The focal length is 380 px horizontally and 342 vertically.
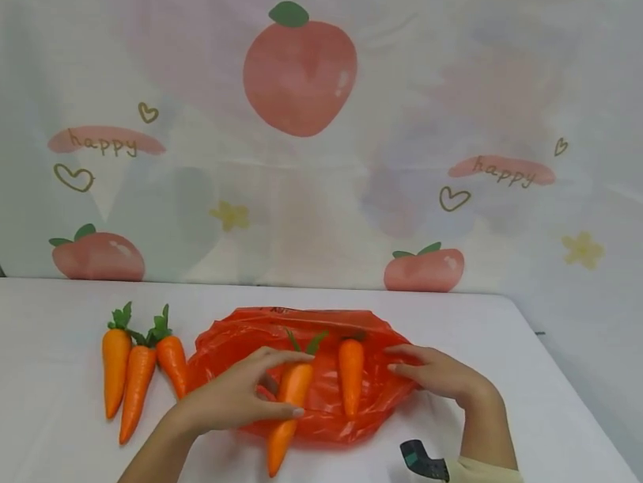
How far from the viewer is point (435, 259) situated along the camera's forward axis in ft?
2.459

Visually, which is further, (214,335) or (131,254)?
(131,254)

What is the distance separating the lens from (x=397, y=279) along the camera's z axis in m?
0.773

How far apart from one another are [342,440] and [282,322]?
0.194 metres

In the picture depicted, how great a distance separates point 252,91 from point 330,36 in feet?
0.388

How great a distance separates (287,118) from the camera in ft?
1.736

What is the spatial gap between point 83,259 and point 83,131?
26.4 cm

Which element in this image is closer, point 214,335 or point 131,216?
point 214,335

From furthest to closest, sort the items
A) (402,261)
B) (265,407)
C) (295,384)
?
(402,261) > (295,384) > (265,407)

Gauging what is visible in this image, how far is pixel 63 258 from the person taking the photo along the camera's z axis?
25.32 inches

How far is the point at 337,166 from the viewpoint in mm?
597

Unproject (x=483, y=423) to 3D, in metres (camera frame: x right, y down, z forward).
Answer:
(0.177, 0.223, 0.434)

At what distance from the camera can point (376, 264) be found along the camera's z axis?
0.737 meters

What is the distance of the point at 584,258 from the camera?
66.4 centimetres

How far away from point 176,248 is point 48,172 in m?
0.233

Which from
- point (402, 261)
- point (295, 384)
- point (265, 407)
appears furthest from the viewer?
point (402, 261)

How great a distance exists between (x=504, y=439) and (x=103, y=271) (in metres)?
0.671

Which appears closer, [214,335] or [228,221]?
[214,335]

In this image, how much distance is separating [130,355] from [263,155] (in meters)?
0.382

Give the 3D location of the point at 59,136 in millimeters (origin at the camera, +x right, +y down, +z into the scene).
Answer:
(-377, -168, 519)

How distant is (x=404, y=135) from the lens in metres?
0.588

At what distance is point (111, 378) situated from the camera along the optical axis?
50.9cm

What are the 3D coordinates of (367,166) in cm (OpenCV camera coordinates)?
(7.1, -13.0, 60.9)
